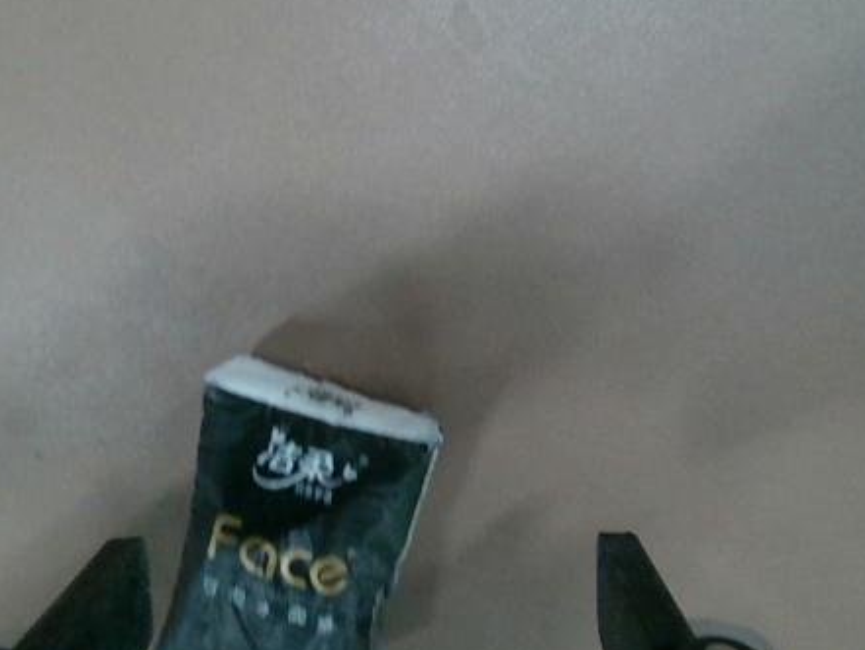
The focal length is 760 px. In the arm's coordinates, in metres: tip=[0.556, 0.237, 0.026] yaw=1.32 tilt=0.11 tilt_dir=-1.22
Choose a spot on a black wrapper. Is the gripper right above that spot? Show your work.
Black wrapper: at (297, 560)
Where the gripper would land: (375, 545)
Offset right in the image ≈ -0.017 m
Offset up in the image ≈ -0.003 m
Image right, in the arm's axes = (cos(yaw), sin(yaw)) = (cos(1.32), sin(1.32)) = (0.248, 0.969)
Image up, in the arm's axes = (-sin(yaw), cos(yaw)) = (-0.969, 0.248)
Move = offset right · image right + offset up · image up = -0.017 · (0.248, 0.969) + (-0.003) · (-0.969, 0.248) = (-0.001, -0.017) m
New position = tip + move = (0.556, 0.237) + (-0.001, -0.017) = (0.555, 0.220) m
Length of the move = √((-0.001)² + (-0.017)²) = 0.017 m
Lined up (within 0.02 m)? 0.017 < 0.02, so yes
